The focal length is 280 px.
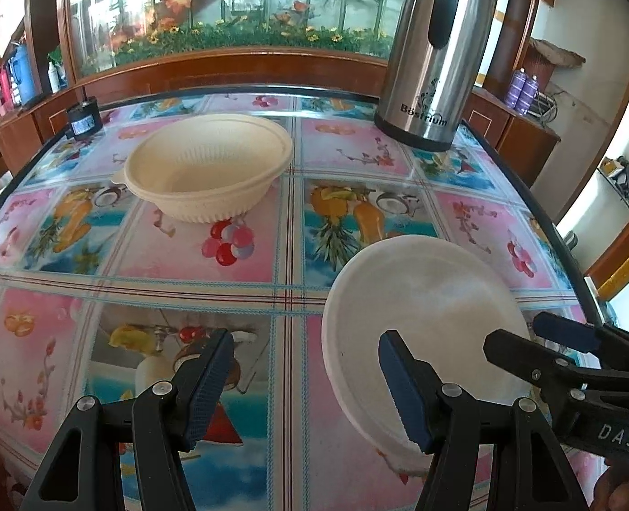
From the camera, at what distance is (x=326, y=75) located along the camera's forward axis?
0.932 meters

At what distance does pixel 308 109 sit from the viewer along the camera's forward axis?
0.382m

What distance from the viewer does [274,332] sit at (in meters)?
0.163

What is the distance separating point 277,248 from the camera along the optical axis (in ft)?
0.673

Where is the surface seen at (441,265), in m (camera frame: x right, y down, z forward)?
(0.080, 0.005, 0.162)

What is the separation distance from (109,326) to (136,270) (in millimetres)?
48

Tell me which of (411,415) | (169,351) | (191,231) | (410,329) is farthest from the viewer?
(191,231)

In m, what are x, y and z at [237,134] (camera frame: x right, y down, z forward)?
(-0.075, -0.121, 0.251)

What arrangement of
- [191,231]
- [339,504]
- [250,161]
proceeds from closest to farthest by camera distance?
[339,504] < [191,231] < [250,161]

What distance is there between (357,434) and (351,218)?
16.8 cm

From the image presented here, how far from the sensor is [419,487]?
109 millimetres

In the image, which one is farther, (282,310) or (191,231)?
(191,231)

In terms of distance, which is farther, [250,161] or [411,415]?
[250,161]

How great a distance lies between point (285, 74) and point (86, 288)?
105.4cm

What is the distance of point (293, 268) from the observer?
19.5cm

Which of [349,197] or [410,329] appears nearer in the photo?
[410,329]

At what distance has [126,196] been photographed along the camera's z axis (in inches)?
8.93

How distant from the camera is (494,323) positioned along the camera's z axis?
5.90 inches

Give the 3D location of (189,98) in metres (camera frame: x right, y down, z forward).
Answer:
(-0.209, -0.271, 0.388)

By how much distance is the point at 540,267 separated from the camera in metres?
0.235

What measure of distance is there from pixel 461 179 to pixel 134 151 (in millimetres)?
365

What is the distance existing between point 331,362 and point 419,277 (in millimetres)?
84

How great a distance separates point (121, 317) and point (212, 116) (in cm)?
20.6
